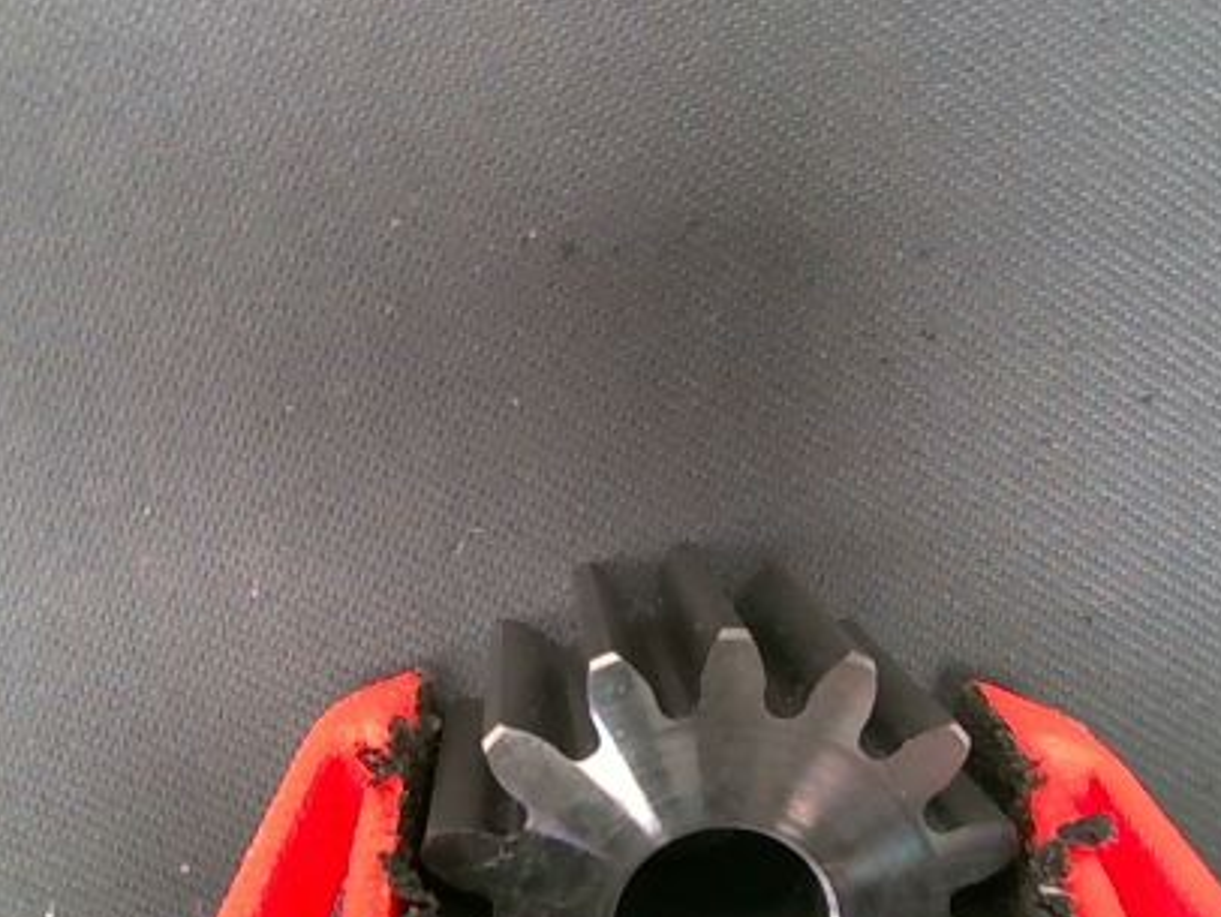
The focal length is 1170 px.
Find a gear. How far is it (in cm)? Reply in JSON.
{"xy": [723, 888], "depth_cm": 8.0}
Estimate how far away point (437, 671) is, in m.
0.10
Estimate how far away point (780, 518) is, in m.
0.10
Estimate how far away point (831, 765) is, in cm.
7.7
